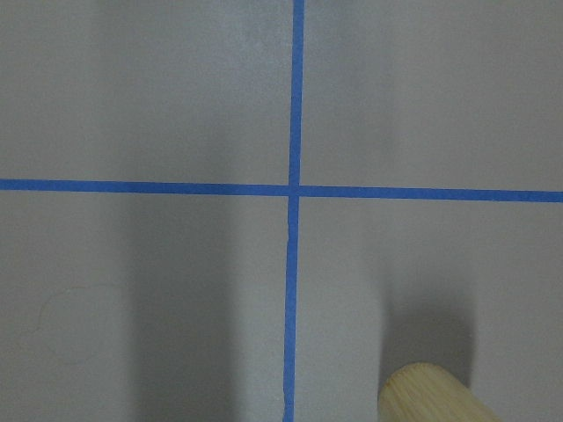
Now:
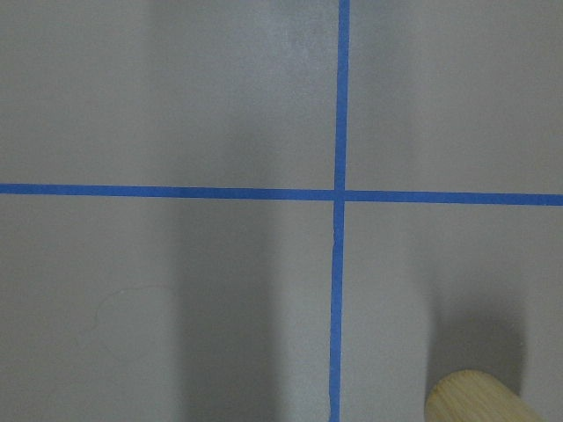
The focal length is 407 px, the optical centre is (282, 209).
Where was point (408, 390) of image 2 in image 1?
[362, 385]
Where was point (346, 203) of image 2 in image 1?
[300, 198]
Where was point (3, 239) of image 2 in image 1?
out of view
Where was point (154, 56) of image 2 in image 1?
[102, 46]
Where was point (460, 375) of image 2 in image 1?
[412, 368]
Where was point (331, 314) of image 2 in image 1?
[285, 310]
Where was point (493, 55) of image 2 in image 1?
[443, 53]
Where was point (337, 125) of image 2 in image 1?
[291, 120]
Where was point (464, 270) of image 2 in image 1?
[416, 264]
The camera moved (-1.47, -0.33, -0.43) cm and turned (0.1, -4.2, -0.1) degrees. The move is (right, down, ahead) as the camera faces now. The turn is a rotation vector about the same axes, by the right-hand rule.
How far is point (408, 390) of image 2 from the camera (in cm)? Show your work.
Same point in image 1: (362, 385)
Lens distortion: small
With the camera's turn undone = (362, 385) rotated by (-0.1, 4.2, 0.1) degrees = (393, 389)
Disparity in x = 393 - 408 = -15 px
Pixels from centre = 393 - 282 = 111 px
Depth = (focal length * move right - pixels from centre * move ahead) / disparity = (407 * (-1.47) - 111 * (-0.43)) / (-15) = (-598.29 - (-47.73)) / (-15) = -550.56 / (-15) = 36.7 cm
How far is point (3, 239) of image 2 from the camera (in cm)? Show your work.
Same point in image 1: out of view, so can't triangulate
Estimated depth ≈ 39.6 cm
